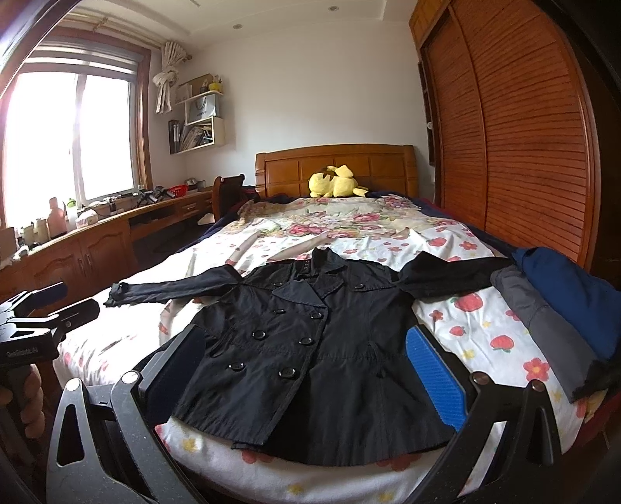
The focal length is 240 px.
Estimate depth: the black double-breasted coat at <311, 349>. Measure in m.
Approx. 0.364 meters
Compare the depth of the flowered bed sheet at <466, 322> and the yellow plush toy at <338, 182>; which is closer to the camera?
The flowered bed sheet
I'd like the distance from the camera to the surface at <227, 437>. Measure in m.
Approx. 0.196 meters
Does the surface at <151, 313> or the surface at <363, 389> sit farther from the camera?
The surface at <151, 313>
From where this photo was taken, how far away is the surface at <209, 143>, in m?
Approx. 1.792 meters
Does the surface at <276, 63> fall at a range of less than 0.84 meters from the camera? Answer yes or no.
No
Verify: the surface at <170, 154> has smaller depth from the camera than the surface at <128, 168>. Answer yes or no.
No
